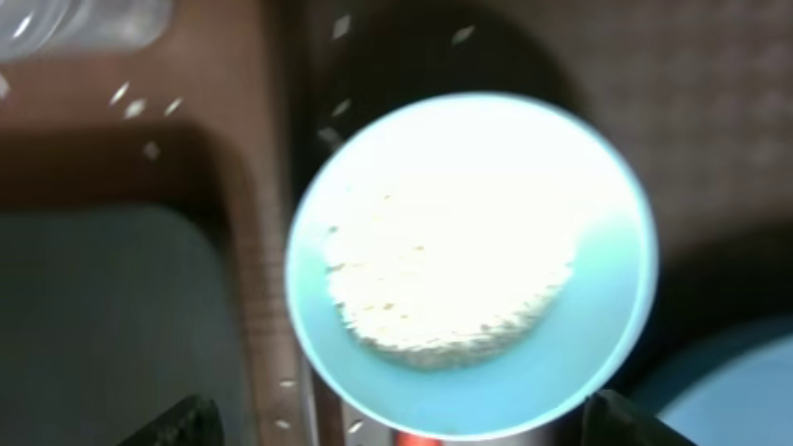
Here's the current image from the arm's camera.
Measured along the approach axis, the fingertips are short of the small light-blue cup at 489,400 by 8.4 cm.
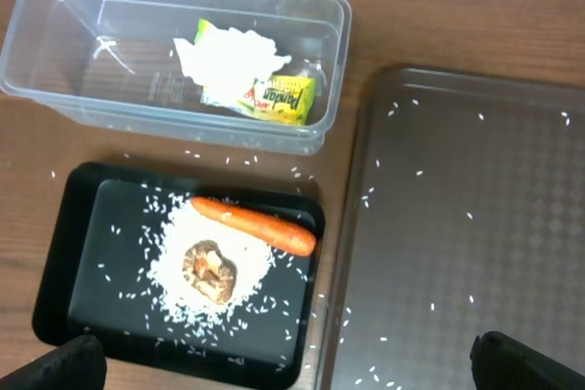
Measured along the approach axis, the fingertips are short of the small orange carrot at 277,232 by 27.0 cm.
